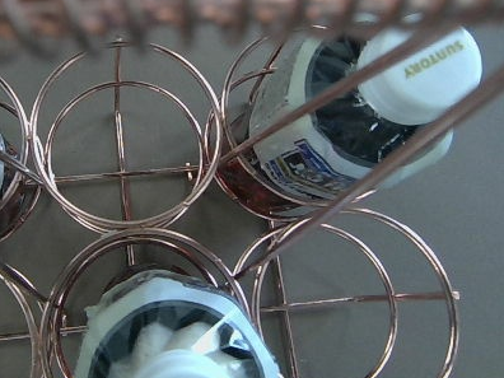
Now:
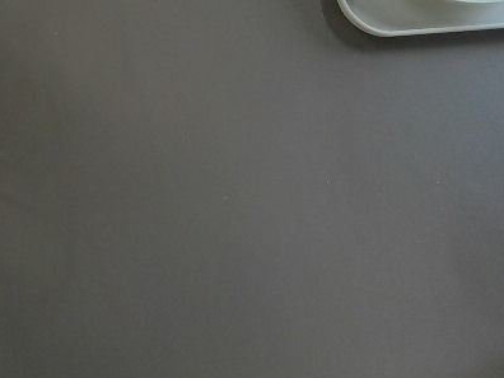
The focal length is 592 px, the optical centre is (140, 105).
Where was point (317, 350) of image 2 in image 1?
out of view
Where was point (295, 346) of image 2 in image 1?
out of view
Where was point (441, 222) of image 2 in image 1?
out of view
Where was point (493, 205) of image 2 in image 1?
out of view
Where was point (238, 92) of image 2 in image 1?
out of view
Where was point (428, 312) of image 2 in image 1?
out of view
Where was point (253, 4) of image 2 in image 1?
out of view
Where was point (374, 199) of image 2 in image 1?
out of view
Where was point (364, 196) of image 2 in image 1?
out of view
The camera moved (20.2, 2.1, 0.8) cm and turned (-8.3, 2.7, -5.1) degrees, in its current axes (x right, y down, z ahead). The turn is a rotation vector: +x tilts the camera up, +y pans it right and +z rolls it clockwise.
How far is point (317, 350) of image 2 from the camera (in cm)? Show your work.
Match in image 1: out of view, so can't triangulate
Depth ≈ 37.3 cm
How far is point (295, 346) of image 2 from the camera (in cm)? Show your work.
Match in image 1: out of view, so can't triangulate
Depth ≈ 37.2 cm
